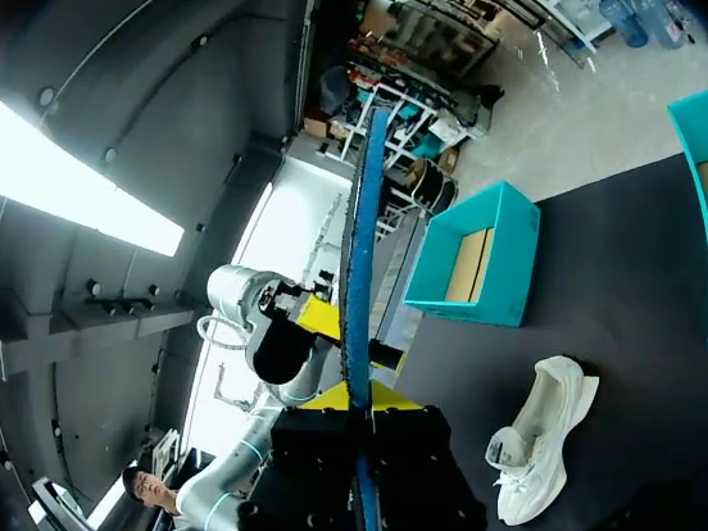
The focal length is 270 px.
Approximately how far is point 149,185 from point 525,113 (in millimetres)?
4138

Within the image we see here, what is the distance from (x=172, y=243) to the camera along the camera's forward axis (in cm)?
207.1

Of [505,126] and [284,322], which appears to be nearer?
[284,322]

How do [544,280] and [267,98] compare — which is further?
[267,98]

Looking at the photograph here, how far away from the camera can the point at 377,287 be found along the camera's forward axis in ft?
5.533

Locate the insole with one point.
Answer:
(359, 248)

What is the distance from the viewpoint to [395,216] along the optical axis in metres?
4.831

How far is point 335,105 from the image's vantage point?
3.087 meters

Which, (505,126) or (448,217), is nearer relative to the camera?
(448,217)

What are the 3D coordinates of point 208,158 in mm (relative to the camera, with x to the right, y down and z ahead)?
(-2273, -1700, 3542)

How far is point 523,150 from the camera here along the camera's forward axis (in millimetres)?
1892

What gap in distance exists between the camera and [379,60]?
2439 millimetres

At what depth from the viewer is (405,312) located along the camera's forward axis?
4.230 ft

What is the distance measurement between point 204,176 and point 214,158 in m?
0.341

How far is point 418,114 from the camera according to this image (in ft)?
10.070

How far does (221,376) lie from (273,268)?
10.017 feet

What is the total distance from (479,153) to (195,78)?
3.425 m

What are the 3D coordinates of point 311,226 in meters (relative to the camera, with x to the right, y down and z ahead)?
(-0.806, -0.738, 4.995)
